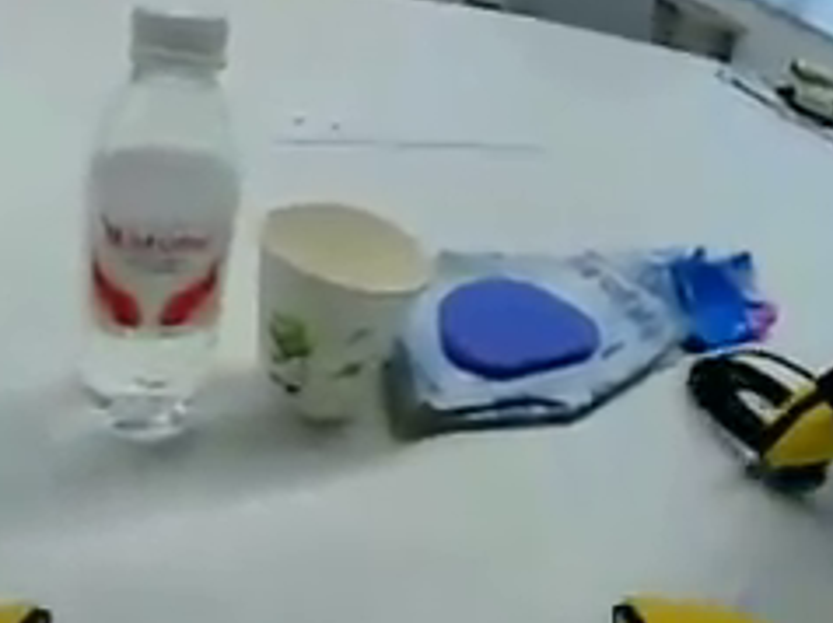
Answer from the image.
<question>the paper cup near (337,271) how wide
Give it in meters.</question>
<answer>0.060m</answer>
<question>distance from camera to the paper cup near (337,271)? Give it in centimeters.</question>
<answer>30.8cm</answer>
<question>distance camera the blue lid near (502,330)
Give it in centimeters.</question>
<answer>40.1cm</answer>
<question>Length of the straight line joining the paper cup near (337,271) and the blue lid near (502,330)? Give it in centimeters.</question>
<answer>13.4cm</answer>
